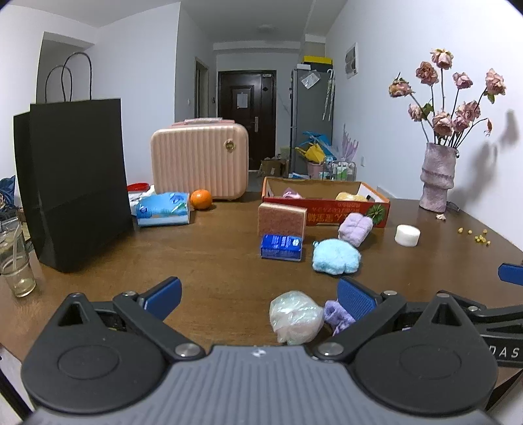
Placing a thin print of this photo face down on a lightbox and looking down through the paper, which side would the lilac rolled towel @ x=355, y=227 appear on: left or right?
left
To push the lilac rolled towel @ x=355, y=227 off the nearer of the photo's left and right edges, which side of it do I poke, right or left?
left
To slide the black paper bag @ x=75, y=183 toward the centre of the photo, which side of it should I push, right or left?
left
